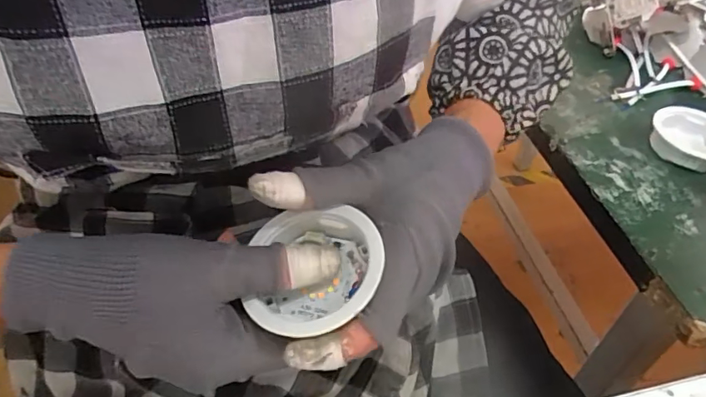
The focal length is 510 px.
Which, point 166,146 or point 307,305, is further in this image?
point 307,305

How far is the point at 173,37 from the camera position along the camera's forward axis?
216mm

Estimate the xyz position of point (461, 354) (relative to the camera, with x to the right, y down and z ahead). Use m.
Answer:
(0.095, 0.136, 0.442)

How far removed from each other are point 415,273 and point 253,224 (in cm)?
13.4

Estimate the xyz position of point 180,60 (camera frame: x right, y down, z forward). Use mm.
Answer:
(-73, -58, 222)

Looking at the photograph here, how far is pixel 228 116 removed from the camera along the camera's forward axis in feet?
0.80

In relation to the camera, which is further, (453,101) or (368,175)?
(453,101)

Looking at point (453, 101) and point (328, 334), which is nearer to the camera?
point (328, 334)

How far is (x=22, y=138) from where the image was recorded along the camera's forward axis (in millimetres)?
213

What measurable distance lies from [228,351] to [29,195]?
0.813ft

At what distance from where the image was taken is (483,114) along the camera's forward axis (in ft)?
1.07

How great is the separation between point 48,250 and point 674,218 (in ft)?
1.42

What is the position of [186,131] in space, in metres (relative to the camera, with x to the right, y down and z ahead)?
(-0.074, -0.030, 0.233)

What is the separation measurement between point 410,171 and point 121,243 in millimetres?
142

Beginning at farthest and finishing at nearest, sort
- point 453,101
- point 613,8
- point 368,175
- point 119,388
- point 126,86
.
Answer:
point 613,8 > point 119,388 > point 453,101 > point 368,175 > point 126,86

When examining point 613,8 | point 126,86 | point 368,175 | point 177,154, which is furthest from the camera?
point 613,8

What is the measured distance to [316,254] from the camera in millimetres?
252

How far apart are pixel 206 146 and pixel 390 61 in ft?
0.35

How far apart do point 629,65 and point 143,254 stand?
54.4 centimetres

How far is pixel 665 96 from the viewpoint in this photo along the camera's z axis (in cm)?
54.9

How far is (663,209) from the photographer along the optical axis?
416 mm

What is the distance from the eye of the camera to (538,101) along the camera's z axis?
0.35m

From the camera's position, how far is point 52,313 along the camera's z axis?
0.699 feet
